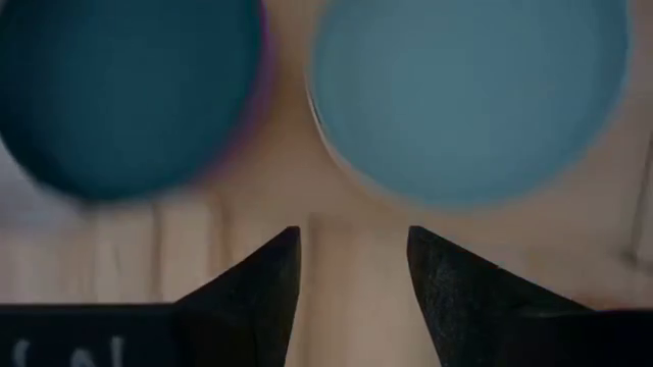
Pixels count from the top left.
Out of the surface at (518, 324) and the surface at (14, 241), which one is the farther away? surface at (14, 241)
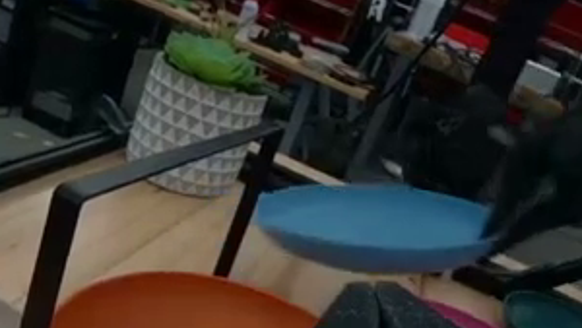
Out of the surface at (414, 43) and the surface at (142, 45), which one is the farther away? surface at (142, 45)
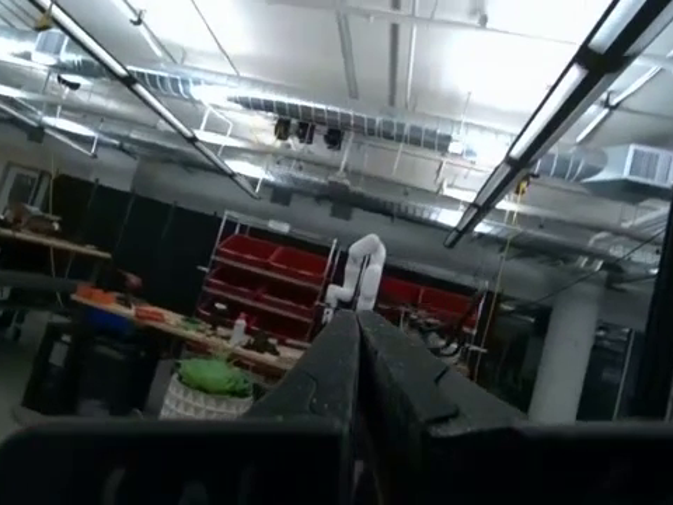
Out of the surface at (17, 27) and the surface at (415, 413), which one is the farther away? surface at (17, 27)
